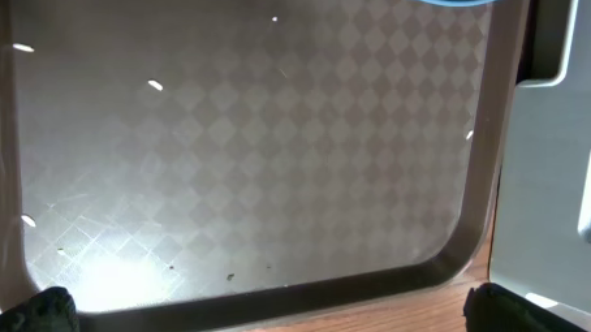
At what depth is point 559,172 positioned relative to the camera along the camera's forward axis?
29.3cm

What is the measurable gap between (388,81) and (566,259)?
0.17 m

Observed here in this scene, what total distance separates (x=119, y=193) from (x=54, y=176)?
2.9 centimetres

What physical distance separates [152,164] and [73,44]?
0.06m

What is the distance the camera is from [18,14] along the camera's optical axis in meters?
0.16

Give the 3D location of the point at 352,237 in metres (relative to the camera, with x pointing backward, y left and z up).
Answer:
(-0.268, -0.035, -0.045)

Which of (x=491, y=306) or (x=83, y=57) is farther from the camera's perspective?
(x=83, y=57)

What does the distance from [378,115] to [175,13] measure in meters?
0.13

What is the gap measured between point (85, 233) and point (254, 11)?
0.441 ft

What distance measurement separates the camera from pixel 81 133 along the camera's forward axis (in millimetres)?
182

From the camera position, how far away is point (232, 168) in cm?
22.0

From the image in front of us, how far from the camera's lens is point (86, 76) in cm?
17.8

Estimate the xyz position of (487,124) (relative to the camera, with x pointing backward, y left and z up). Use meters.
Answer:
(-0.296, -0.130, 0.029)

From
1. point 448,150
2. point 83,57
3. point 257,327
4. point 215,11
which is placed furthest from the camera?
point 448,150

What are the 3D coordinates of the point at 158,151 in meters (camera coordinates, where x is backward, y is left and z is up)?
(-0.200, 0.066, 0.007)

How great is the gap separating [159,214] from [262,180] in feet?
0.19

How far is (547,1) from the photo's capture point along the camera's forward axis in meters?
0.30

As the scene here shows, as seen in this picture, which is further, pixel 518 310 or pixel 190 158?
pixel 190 158

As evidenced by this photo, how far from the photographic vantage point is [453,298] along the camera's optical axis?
13.11 inches

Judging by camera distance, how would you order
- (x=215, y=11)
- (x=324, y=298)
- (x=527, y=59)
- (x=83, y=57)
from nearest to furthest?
(x=83, y=57), (x=215, y=11), (x=324, y=298), (x=527, y=59)

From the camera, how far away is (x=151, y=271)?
212mm

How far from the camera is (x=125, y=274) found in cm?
20.6

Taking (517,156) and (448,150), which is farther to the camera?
(517,156)
